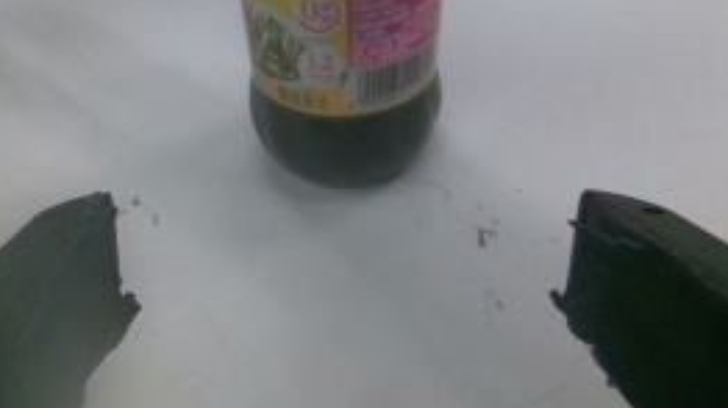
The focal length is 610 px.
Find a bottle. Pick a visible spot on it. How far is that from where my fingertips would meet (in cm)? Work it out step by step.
Where the fingertips would meet: pixel (335, 223), depth ≈ 11.2 cm
Bottle: pixel (340, 23), depth ≈ 15.8 cm
Forward = object depth − fingertip depth = 15.8 − 11.2 = 4.6 cm
Right of the fingertips ≈ 0.5 cm
Down from the fingertips ≈ -5.0 cm
Total distance = √(forward² + right² + down²) = √(4.6² + 0.5² + (-5.0)²) = 6.8 cm
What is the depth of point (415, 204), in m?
0.20
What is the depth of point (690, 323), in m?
0.07
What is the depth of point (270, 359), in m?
0.17
